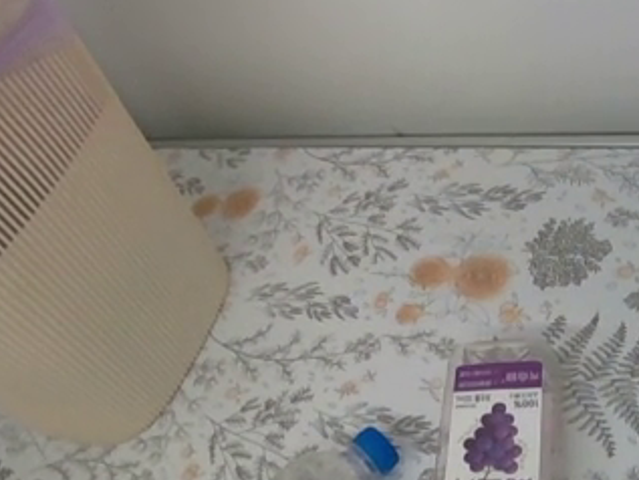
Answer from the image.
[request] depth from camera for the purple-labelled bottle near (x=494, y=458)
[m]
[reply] 0.429 m
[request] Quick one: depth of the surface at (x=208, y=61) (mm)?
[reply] 800 mm
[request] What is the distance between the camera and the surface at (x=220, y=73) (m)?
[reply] 0.806 m
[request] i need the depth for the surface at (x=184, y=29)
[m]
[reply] 0.778 m
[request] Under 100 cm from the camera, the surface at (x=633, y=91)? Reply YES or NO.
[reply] YES
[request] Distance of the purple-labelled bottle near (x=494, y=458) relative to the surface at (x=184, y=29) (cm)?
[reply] 52.5 cm
